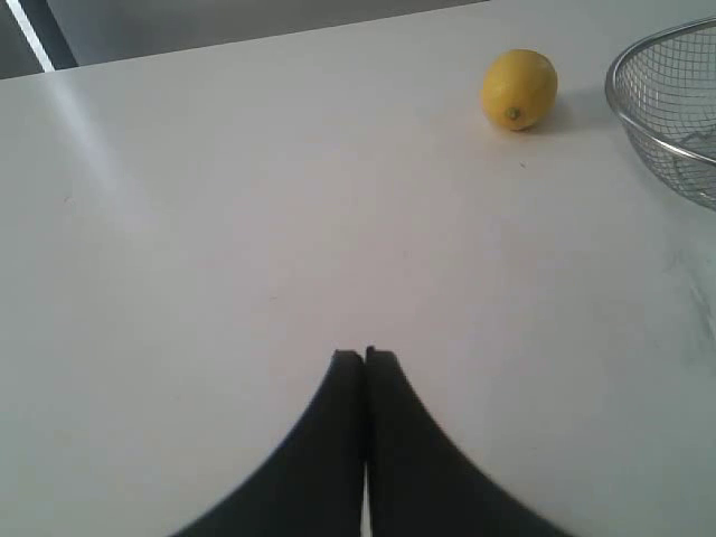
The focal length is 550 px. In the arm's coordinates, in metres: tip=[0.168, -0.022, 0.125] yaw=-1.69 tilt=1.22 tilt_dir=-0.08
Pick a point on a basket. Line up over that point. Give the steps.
Basket: at (677, 101)
Going straight down, the gripper lands: below the picture
Error right in the picture ≈ 0.221 m
Error up in the picture ≈ 0.302 m
Picture right, in the arm's axes = (cos(yaw), sin(yaw)) = (cos(-1.69), sin(-1.69)) = (-0.119, -0.993)
Picture up, in the arm's axes = (-sin(yaw), cos(yaw)) = (0.993, -0.119)
Move = error right · picture right + error up · picture up = 0.221 · (-0.119, -0.993) + 0.302 · (0.993, -0.119) = (0.274, -0.255) m
New position = tip + move = (0.168, -0.022) + (0.274, -0.255) = (0.442, -0.277) m
Distance to move = √(0.274² + (-0.255)²) = 0.374 m
Already lined up (within 0.02 m)? 0.374 ≥ 0.02, so no
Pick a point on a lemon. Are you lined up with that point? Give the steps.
Lemon: at (519, 90)
Going straight down, the gripper lands: below the picture
Error right in the picture ≈ 0.108 m
Error up in the picture ≈ 0.307 m
Picture right, in the arm's axes = (cos(yaw), sin(yaw)) = (cos(-1.69), sin(-1.69)) = (-0.119, -0.993)
Picture up, in the arm's axes = (-sin(yaw), cos(yaw)) = (0.993, -0.119)
Move = error right · picture right + error up · picture up = 0.108 · (-0.119, -0.993) + 0.307 · (0.993, -0.119) = (0.292, -0.144) m
New position = tip + move = (0.168, -0.022) + (0.292, -0.144) = (0.460, -0.166) m
Distance to move = √(0.292² + (-0.144)²) = 0.326 m
Lined up (within 0.02 m)? 0.326 ≥ 0.02, so no
